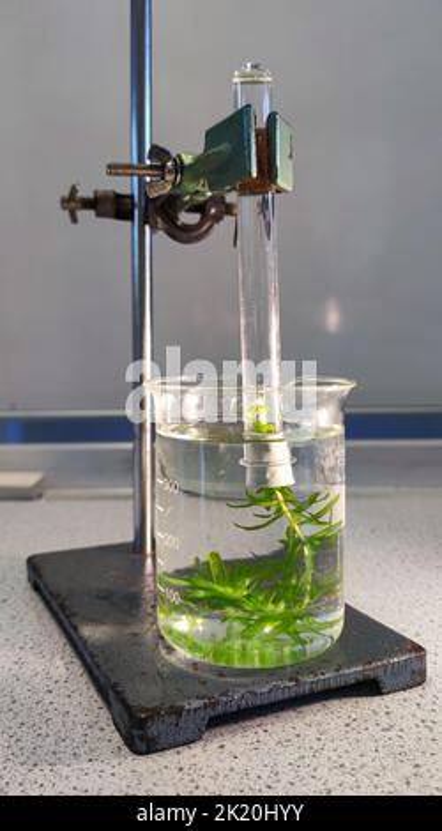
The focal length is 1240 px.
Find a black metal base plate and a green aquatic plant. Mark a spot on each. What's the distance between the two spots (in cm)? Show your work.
Black metal base plate: pixel (177, 686), depth ≈ 42.4 cm
Green aquatic plant: pixel (266, 577), depth ≈ 44.2 cm
Offset across the image ≈ 4.7 cm
Depth offset = 44.2 − 42.4 = 1.8 cm
Straight-line distance = √(offset across the image² + depth offset²) = √(4.7² + 1.8²) = 5.0 cm
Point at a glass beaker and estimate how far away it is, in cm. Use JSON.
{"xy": [243, 531], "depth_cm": 45.3}
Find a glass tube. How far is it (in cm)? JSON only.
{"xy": [259, 306], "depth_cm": 46.0}
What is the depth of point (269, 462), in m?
0.438
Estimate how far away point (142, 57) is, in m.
0.567
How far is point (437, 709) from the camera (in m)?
0.439
